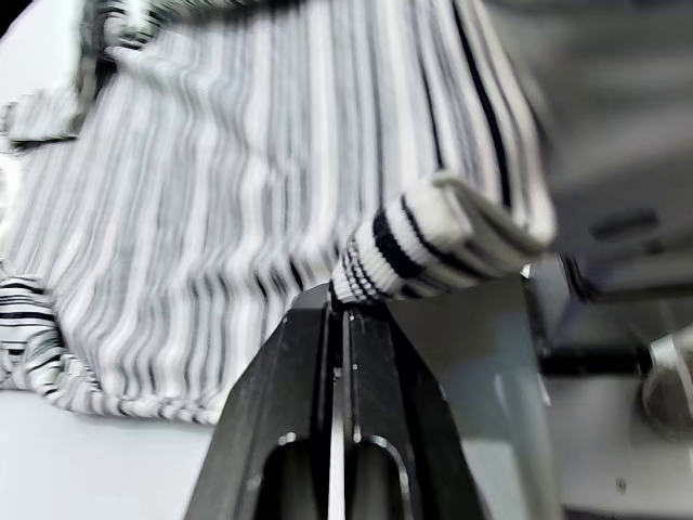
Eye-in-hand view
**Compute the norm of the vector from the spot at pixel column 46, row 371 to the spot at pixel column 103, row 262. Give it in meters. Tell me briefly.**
About 0.065 m.

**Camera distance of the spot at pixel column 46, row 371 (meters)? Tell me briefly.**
Maybe 0.175 m.

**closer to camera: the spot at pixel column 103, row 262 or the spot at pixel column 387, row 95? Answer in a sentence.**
The spot at pixel column 387, row 95 is nearer.

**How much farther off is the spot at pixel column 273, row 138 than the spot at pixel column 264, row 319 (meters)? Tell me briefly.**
Around 0.031 m, I think.

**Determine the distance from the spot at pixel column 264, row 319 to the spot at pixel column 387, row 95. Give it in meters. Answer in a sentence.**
That's roughly 0.110 m.

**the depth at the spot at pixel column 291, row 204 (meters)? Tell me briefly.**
0.149 m.

